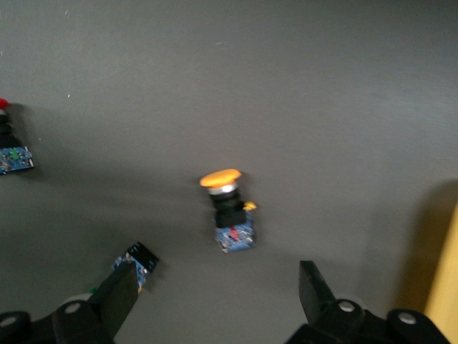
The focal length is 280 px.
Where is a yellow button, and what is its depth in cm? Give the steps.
Location: (225, 177)
Opposite edges: (201, 184), (240, 172)
Apparent size = sqrt((240 - 201)^2 + (184 - 172)^2) = 41 px
Actual size: about 3.9 cm
Depth = focal length * actual size / apparent size = 280 * 3.9 / 41 = 26.6 cm
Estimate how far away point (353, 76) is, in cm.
26.4
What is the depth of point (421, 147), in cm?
26.8
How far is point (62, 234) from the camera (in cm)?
31.6
